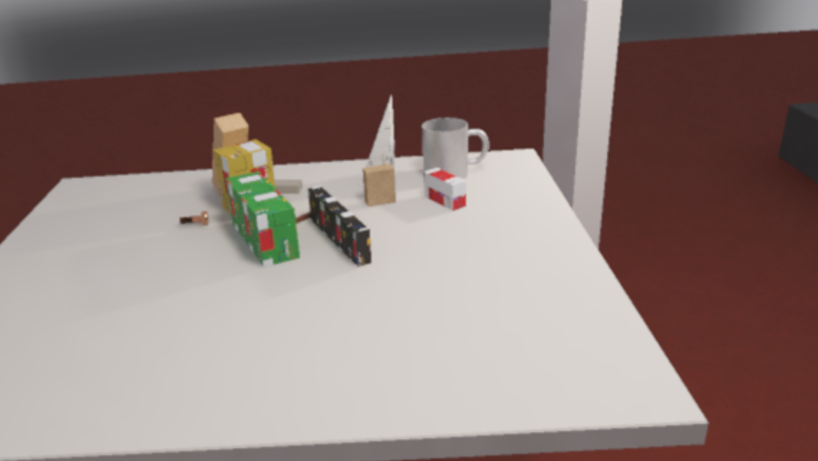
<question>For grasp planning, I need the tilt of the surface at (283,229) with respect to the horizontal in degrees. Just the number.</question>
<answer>90</answer>
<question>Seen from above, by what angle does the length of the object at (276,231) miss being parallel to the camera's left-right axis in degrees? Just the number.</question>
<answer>62</answer>
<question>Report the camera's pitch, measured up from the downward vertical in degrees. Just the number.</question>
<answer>64</answer>
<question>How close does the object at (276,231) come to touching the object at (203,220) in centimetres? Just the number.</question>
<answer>3.9</answer>
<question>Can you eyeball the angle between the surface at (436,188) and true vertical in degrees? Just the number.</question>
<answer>0</answer>
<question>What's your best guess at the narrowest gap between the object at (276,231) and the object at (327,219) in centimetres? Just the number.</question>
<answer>5.9</answer>
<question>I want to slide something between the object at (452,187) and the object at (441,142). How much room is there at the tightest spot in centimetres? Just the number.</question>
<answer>4.1</answer>
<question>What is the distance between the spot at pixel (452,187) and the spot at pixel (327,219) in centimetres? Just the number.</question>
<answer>20.5</answer>
